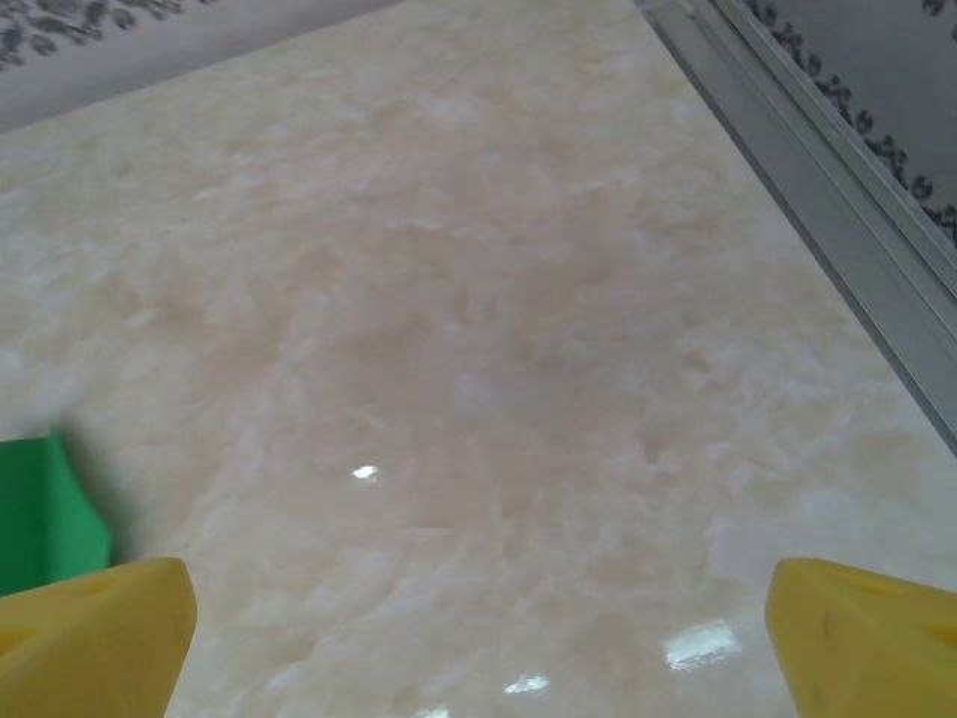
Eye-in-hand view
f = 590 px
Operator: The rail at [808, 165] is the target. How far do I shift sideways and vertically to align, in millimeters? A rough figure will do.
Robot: 192 millimeters right, 30 millimeters up
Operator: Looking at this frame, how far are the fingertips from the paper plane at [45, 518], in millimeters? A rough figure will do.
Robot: 291 millimeters
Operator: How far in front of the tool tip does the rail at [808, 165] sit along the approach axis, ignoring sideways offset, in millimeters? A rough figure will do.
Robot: 286 millimeters
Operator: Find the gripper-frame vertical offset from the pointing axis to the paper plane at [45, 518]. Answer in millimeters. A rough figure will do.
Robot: 120 millimeters down
